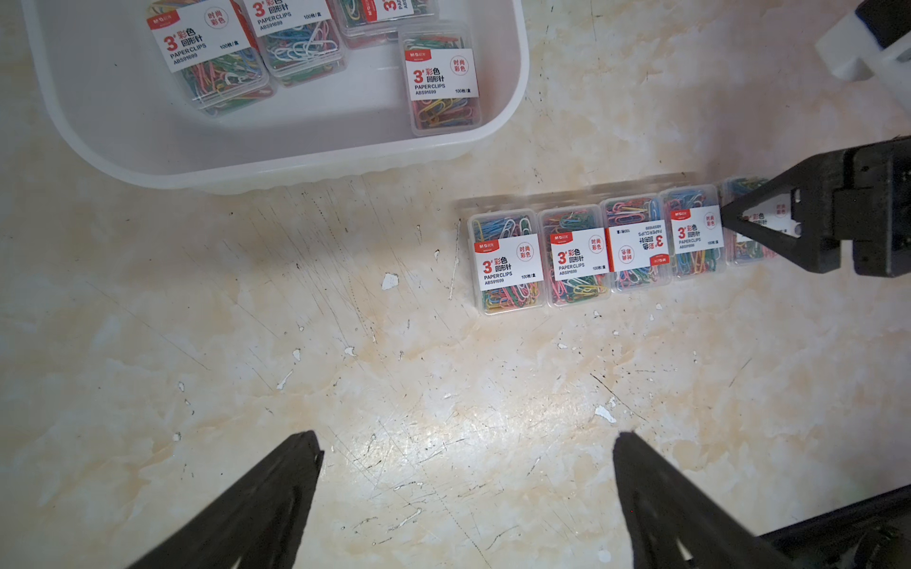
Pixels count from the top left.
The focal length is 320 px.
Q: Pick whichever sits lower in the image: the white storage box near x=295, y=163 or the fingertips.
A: The fingertips are lower in the image.
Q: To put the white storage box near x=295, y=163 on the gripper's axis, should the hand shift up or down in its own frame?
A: Go up.
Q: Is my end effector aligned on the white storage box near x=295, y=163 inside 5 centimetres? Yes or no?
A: No
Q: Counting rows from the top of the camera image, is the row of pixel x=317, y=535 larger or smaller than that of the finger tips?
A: The row number is larger for pixel x=317, y=535.
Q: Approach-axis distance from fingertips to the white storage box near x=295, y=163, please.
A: Roughly 4.3 inches ahead of the tips.
